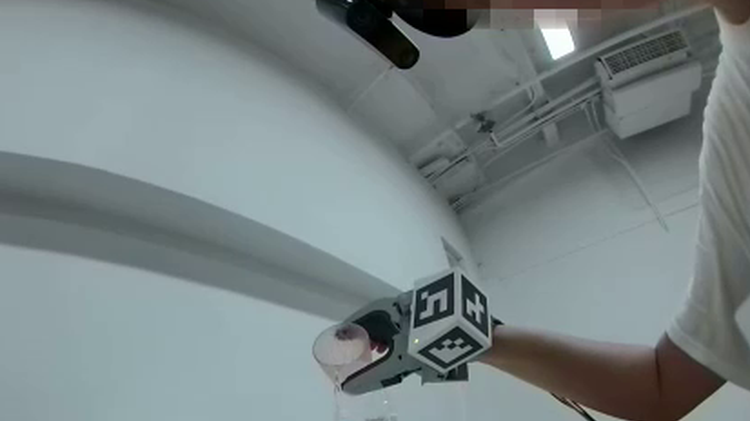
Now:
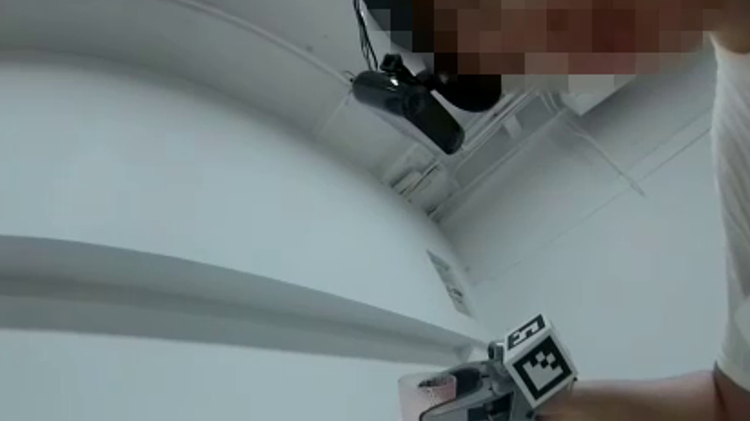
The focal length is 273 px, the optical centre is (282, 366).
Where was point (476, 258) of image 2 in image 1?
[490, 256]
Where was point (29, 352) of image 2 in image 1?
[36, 272]
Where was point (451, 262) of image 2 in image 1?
[464, 254]
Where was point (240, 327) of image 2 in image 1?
[243, 276]
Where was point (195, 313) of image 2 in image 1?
[201, 255]
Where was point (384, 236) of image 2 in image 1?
[400, 215]
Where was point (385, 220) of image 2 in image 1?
[405, 199]
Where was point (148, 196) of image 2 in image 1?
[171, 136]
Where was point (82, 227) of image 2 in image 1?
[103, 157]
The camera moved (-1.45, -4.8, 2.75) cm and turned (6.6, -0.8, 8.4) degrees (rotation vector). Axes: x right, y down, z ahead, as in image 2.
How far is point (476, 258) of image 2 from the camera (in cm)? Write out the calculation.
Match in image 1: (490, 256)
Lens distortion: too large to triangulate
Estimated depth: about 233.1 cm
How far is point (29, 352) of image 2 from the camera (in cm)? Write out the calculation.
Match in image 1: (36, 272)
Lens distortion: too large to triangulate
Estimated depth: about 52.9 cm
